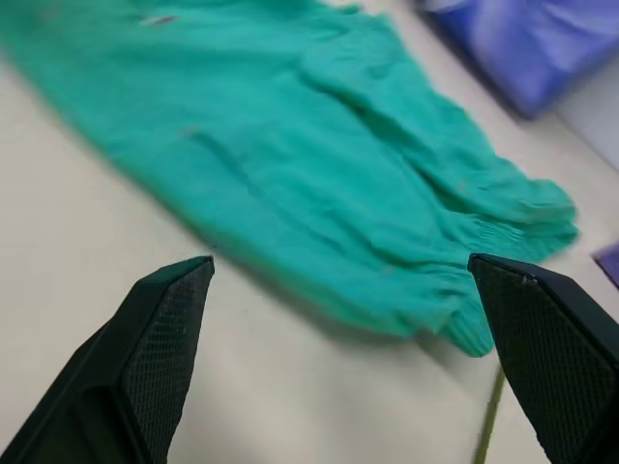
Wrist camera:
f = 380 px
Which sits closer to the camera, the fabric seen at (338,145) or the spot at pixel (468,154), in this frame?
The fabric seen at (338,145)
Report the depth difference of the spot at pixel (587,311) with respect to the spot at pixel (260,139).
Approx. -14.3 centimetres
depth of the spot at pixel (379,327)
Approx. 17.9 centimetres
